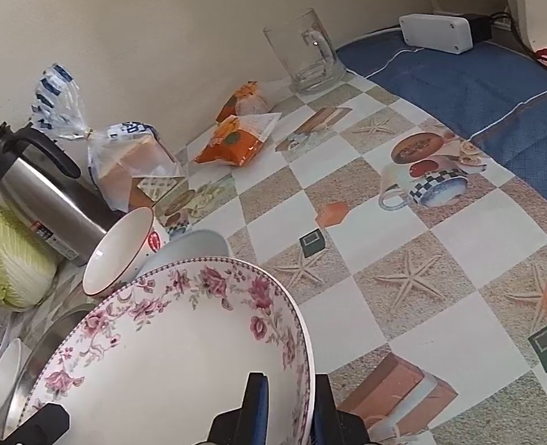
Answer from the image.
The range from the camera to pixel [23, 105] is 51 cm.
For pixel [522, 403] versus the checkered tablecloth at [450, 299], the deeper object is the checkered tablecloth at [450, 299].
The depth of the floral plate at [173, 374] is 17 cm.
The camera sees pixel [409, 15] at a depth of 44 cm.
